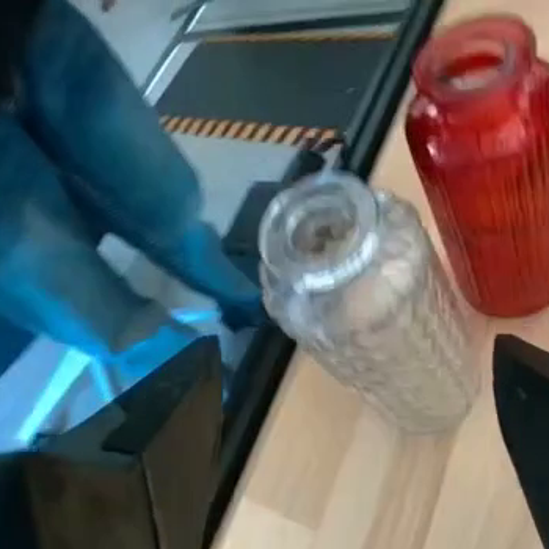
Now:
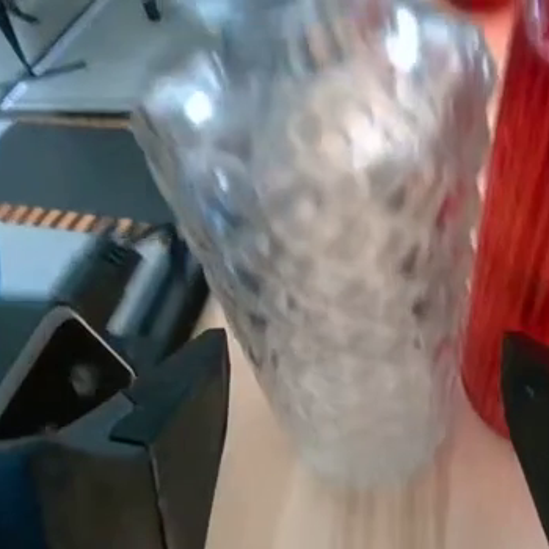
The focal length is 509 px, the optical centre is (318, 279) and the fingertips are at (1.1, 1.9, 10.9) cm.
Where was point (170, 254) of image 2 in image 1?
[341, 156]
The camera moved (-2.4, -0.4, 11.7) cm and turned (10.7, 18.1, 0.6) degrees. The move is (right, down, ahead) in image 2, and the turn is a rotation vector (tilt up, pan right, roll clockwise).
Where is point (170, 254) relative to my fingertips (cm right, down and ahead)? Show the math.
In image 1: (341, 156)
Lens distortion: small, but the parallax is too slight for a reliable depth
Estimated depth ≈ 20.2 cm
Right of the camera = (x − centre x) × depth ÷ focal length = (170 − 318) × 20.2 ÷ 509 = -5.9 cm
Down from the camera = (y − centre y) × depth ÷ focal length = (254 − 279) × 20.2 ÷ 509 = -1.0 cm
From the fingertips = (right, down, depth) − fingertips = (-5.9, -1.0, 20.2) − (1.1, 1.9, 10.9) = (-7.0, -2.9, 9.3) cm
Between the fingers? no
